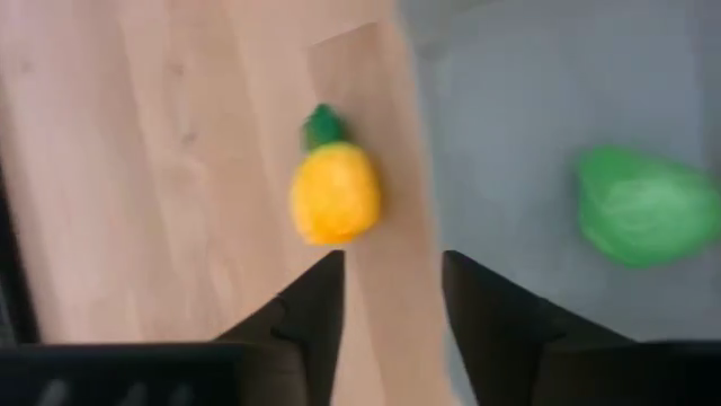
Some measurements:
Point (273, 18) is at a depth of 23 cm.
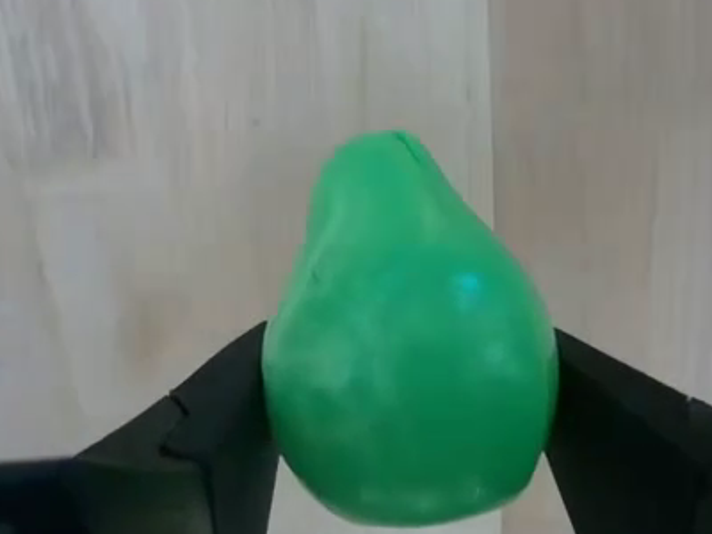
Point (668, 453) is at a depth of 7 cm.
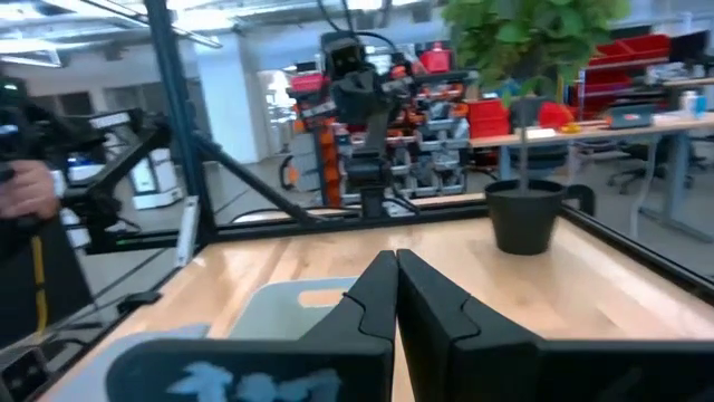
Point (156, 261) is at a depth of 301 cm.
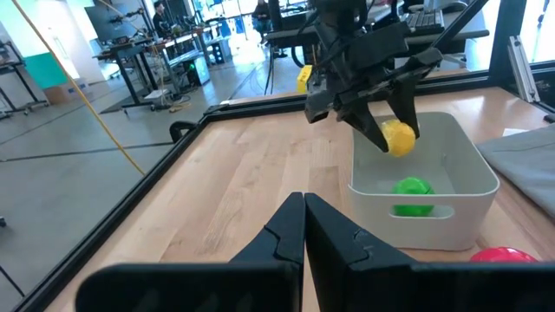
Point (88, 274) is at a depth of 37 cm.
